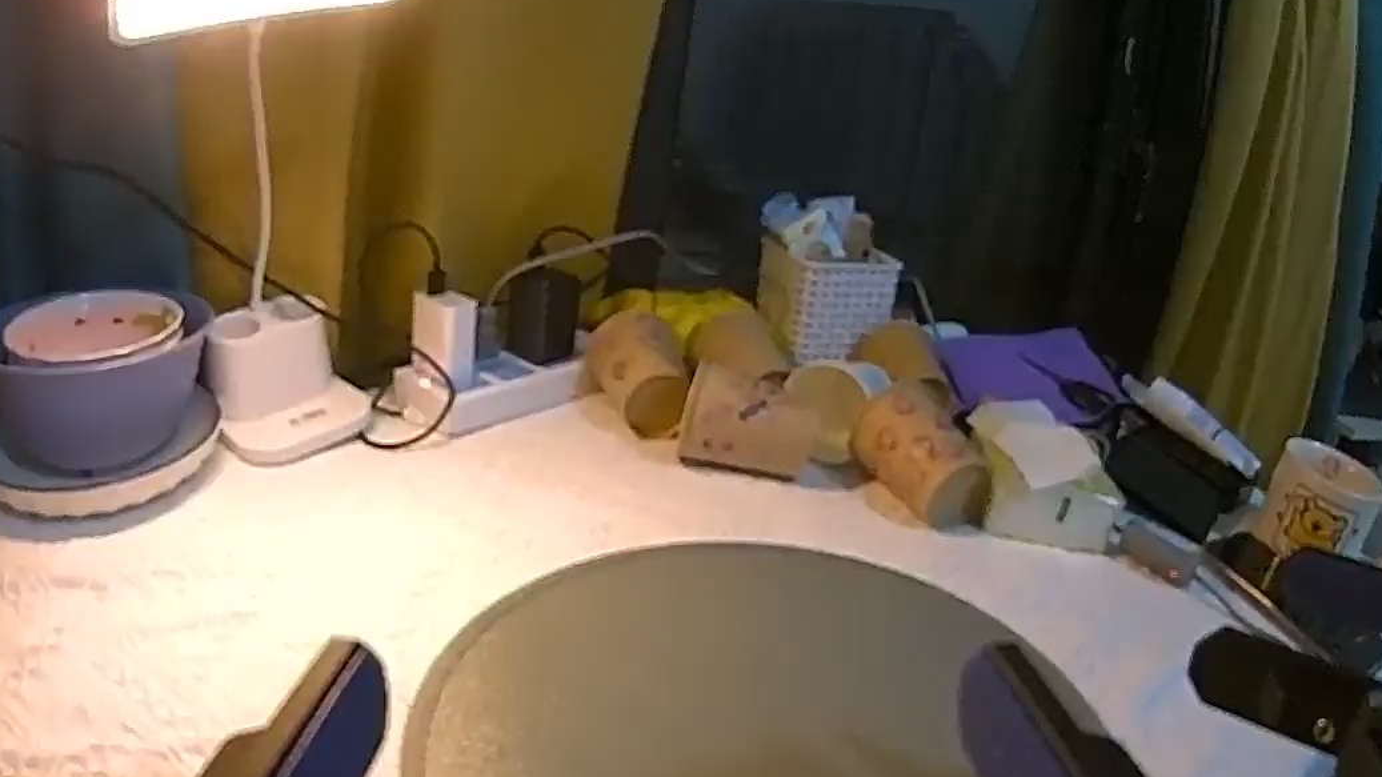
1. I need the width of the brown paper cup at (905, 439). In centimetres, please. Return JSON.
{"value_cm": 6}
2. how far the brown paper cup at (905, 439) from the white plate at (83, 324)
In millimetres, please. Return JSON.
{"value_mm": 549}
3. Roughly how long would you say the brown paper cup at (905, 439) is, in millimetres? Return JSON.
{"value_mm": 106}
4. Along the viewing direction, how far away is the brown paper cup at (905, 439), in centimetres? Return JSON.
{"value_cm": 51}
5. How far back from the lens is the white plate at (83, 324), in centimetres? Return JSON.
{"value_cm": 44}
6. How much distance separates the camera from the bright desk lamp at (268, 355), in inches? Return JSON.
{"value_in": 19}
